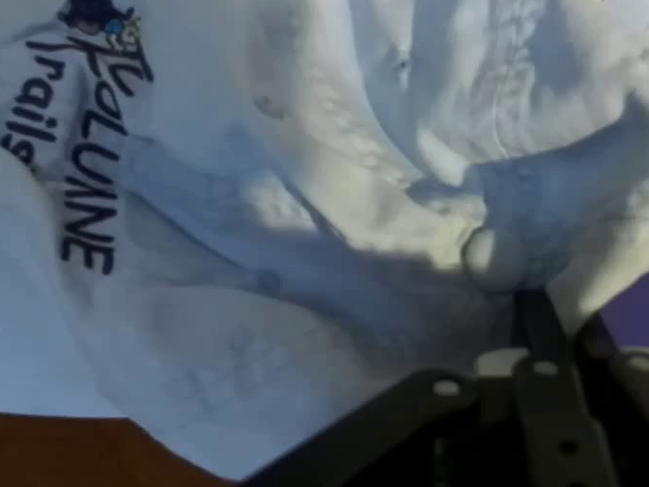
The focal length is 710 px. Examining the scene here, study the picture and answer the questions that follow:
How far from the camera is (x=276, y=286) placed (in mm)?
163

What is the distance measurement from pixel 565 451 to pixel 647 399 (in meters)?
0.03

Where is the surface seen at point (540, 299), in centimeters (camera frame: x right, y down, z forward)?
(4.8, 1.2, 15.1)

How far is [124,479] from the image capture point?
15.96 inches

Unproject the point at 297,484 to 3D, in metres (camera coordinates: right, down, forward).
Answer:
(-0.003, 0.033, 0.097)

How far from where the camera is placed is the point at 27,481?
378 mm

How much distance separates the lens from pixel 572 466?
3.48 inches

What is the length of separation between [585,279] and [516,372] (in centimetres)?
3.0

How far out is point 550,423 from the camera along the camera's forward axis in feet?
0.32

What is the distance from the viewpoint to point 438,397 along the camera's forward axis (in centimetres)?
11.3

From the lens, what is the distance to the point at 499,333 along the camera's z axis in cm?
16.0

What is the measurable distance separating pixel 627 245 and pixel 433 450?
61mm

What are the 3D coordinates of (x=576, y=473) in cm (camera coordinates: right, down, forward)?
(3.2, 2.9, 8.7)

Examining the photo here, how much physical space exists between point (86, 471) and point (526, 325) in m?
0.32

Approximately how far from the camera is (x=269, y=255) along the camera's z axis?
16.1 cm

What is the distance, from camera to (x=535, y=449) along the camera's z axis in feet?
0.30
